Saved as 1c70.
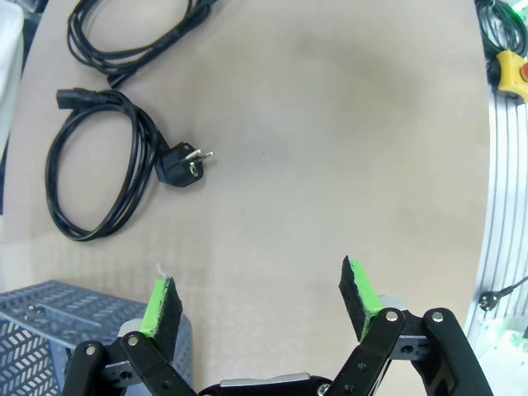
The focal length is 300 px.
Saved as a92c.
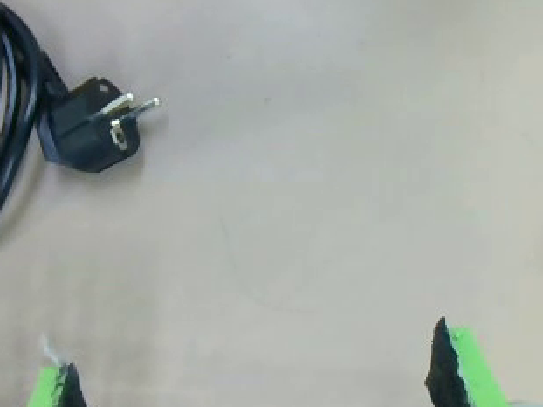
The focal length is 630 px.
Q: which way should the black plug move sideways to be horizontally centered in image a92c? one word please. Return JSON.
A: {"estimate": "right"}
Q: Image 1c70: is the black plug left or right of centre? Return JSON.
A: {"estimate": "left"}
